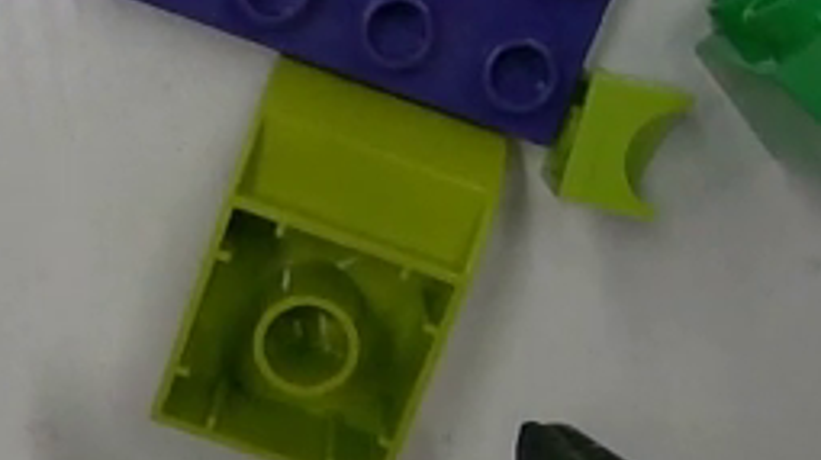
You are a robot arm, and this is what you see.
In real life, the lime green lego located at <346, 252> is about 1.9 inches long.
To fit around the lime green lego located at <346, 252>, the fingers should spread 1.2 inches.
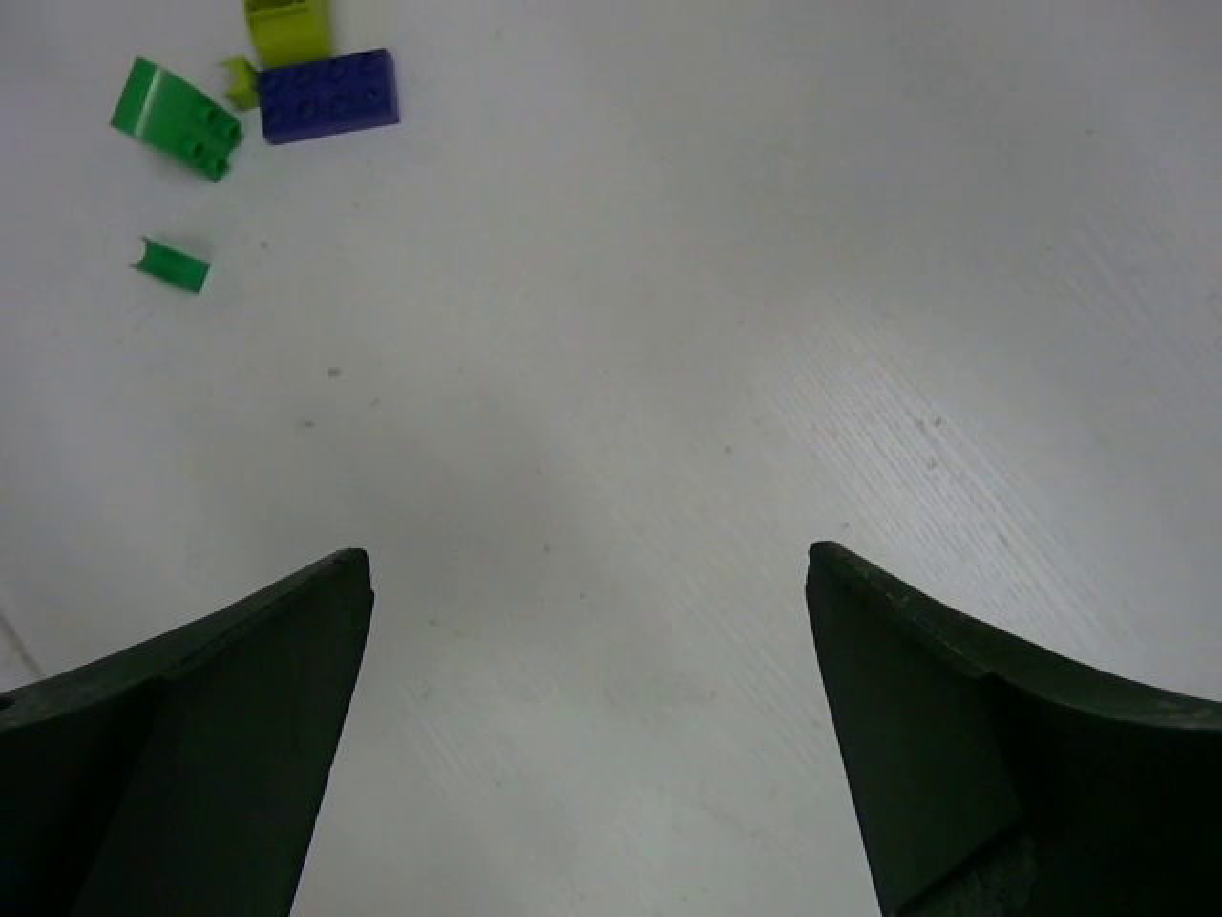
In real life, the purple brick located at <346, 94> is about 2.5 inches long.
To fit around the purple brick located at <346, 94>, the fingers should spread 1.3 inches.
